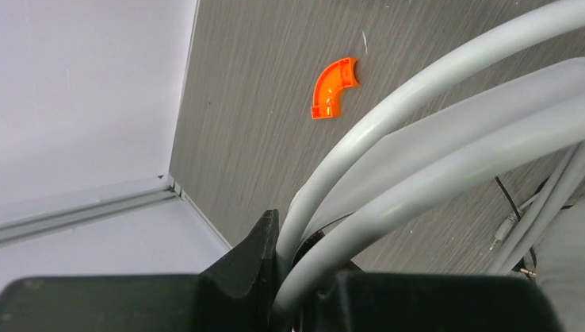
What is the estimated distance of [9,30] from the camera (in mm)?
456

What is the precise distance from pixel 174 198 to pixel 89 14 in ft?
1.400

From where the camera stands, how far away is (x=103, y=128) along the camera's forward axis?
2.048ft

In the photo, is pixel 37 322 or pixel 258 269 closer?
pixel 37 322

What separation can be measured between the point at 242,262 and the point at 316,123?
0.382m

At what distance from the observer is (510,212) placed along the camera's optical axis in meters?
0.320

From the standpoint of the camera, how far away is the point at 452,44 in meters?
0.329

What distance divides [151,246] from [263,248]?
66.9 cm

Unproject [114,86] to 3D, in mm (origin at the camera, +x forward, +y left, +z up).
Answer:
(594, 309, 138)

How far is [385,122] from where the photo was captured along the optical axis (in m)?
0.086

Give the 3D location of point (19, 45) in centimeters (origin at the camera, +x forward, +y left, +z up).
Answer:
(47.1, 37.7, 16.6)

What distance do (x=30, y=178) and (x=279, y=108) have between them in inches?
17.84

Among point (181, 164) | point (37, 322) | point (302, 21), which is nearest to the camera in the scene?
point (37, 322)

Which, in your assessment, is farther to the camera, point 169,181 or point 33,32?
point 169,181

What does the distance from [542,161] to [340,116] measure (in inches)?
8.48

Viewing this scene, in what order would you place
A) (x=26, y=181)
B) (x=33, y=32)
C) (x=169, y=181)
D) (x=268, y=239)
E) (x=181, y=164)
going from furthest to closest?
(x=169, y=181) > (x=181, y=164) > (x=26, y=181) > (x=33, y=32) > (x=268, y=239)

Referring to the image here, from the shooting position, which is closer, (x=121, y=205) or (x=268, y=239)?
(x=268, y=239)

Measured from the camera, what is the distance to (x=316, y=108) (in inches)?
17.03

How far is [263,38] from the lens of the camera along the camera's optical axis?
1.622ft

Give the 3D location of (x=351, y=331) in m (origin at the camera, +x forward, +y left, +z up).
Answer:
(0.030, -0.005, -0.015)

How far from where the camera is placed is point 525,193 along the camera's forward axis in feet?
1.014

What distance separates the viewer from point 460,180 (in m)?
0.075

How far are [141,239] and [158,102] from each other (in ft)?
0.920
